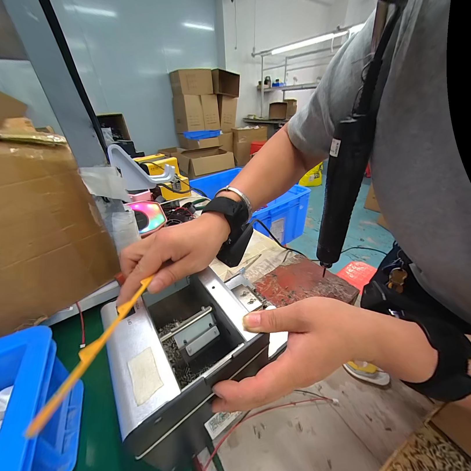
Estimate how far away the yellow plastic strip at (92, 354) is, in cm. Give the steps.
Edge pixels: (142, 280), (26, 437)
True size across the line of sight: about 13.6 cm
Apparent size = sqrt((142 - 26)^2 + (437 - 280)^2) = 195 px
Focal length: about 200 px
Distance = focal length * true size / apparent size = 200 * 13.6 / 195 = 13.9 cm
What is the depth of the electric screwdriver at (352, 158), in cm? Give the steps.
Edge pixels: (390, 17), (328, 268)
True size across the line of sight: about 31.0 cm
Apparent size = sqrt((390 - 328)^2 + (268 - 17)^2) = 259 px
Distance = focal length * true size / apparent size = 200 * 31.0 / 259 = 23.9 cm
